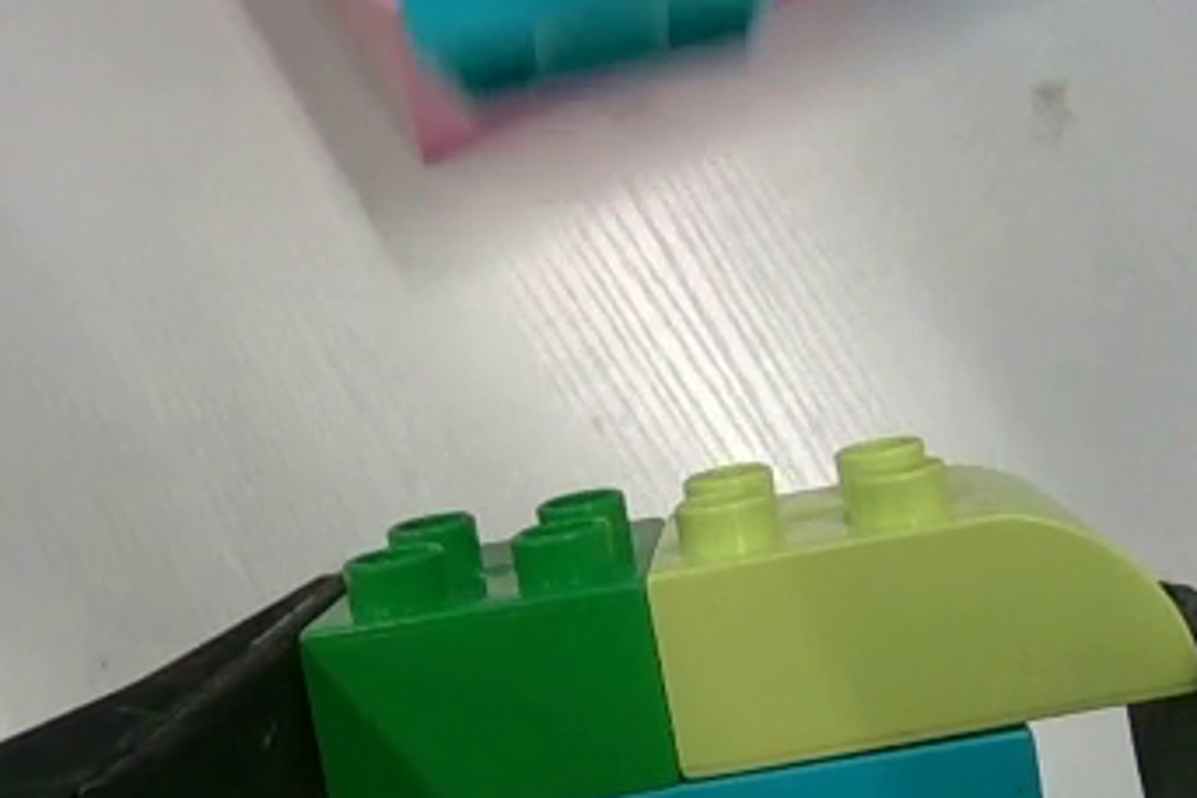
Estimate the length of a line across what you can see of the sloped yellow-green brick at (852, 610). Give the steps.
Real span ≈ 4.1 cm
Opposite edges: (660, 647), (1127, 559)
Span in the image = √((1127 - 660)² + (647 - 559)²) = 475 px
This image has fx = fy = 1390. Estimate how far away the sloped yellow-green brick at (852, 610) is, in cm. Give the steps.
Depth = focal length × real span / span in the image = 1390 × 4.1 / 475 = 12.0 cm
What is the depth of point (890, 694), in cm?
12.1
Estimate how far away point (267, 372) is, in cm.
37.4
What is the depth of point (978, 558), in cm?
12.0
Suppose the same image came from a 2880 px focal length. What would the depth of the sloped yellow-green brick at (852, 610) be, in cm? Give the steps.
Depth = focal length × real span / span in the image = 2880 × 4.1 / 475 = 24.9 cm
